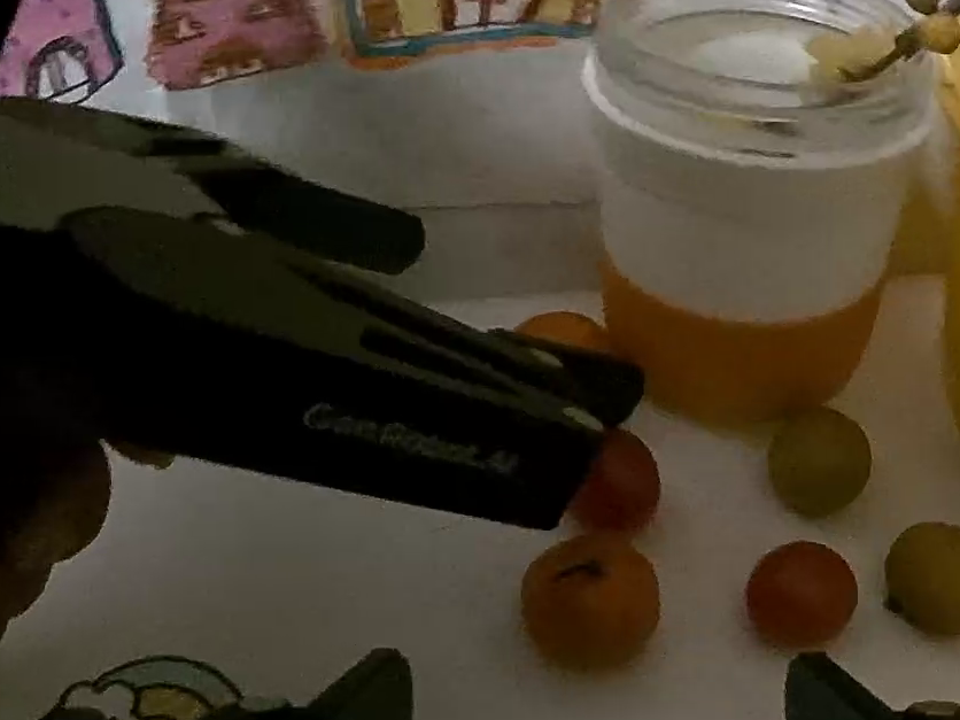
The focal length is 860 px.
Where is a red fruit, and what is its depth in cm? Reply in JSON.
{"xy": [800, 594], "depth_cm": 18.3}
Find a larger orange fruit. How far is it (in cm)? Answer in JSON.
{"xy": [590, 603], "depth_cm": 17.4}
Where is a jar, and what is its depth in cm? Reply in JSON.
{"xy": [755, 190], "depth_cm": 17.0}
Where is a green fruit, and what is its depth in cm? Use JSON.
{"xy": [944, 577], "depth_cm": 18.6}
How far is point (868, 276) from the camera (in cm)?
20.2
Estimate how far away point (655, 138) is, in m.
0.171
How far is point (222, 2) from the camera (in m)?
0.174
